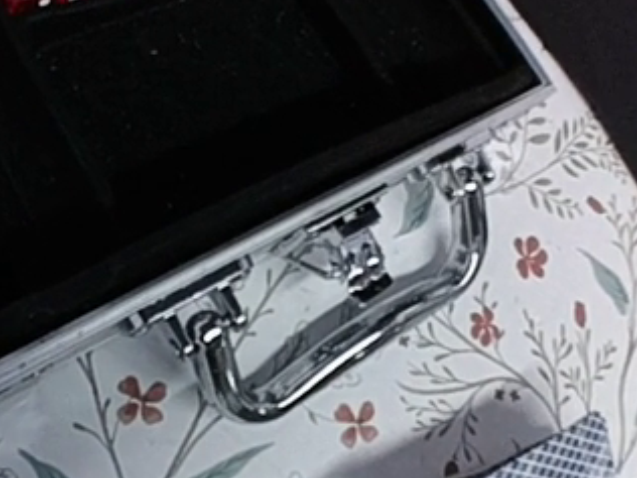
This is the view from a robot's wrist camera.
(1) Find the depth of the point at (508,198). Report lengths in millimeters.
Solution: 245mm
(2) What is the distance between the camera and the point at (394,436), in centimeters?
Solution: 19.6cm
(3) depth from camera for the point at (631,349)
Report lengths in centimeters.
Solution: 24.8cm
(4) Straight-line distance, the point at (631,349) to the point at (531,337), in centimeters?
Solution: 5.4cm
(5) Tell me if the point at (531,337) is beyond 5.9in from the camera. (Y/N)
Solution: Y
